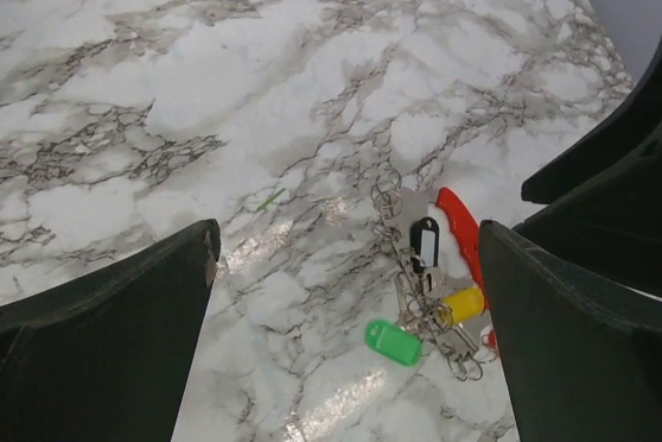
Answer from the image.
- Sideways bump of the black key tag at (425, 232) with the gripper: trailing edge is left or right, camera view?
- Left.
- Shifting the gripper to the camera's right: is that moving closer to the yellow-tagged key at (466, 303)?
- Yes.
